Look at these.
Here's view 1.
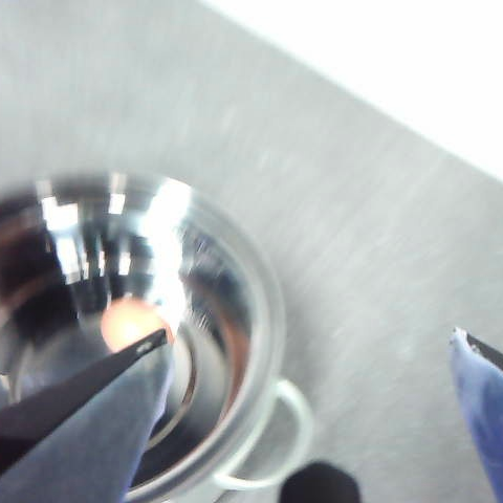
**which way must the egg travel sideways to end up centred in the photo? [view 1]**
right

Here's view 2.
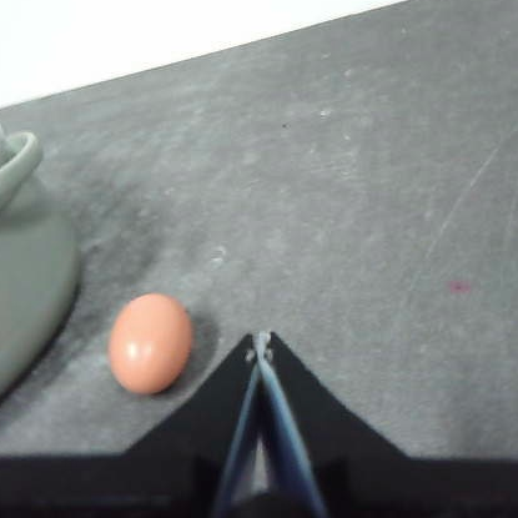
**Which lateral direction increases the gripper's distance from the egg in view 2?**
right

